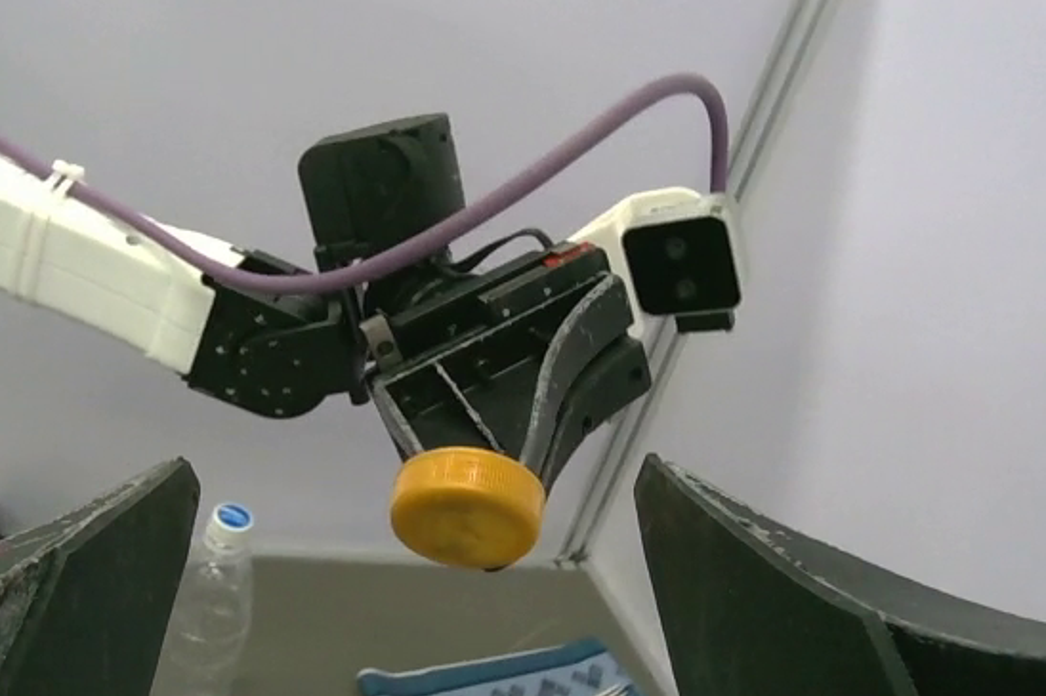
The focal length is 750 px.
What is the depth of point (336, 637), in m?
0.756
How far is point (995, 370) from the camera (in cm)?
57.9
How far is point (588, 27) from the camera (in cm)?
72.9
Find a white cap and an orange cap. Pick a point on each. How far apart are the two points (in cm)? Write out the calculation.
White cap: at (230, 525), depth ≈ 53.4 cm
Orange cap: at (466, 502), depth ≈ 18.2 cm
Offset across the image ≈ 17.1 cm
Depth offset = 53.4 - 18.2 = 35.2 cm
Distance = sqrt(offset across the image^2 + depth offset^2) = sqrt(17.1^2 + 35.2^2) = 39.1 cm
